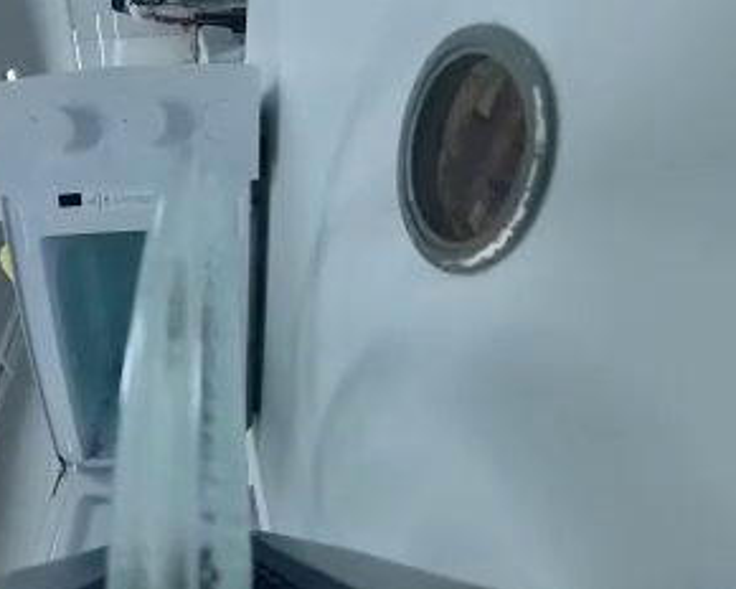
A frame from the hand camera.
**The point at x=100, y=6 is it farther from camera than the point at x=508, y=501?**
Yep

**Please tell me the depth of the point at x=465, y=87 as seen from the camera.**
10.9cm

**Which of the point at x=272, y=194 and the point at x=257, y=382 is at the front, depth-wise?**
The point at x=272, y=194

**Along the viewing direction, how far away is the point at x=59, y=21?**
298.0cm

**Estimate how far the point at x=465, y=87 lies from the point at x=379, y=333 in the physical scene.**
9.4cm

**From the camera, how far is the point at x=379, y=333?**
16.3cm

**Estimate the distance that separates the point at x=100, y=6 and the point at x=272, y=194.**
484.1cm

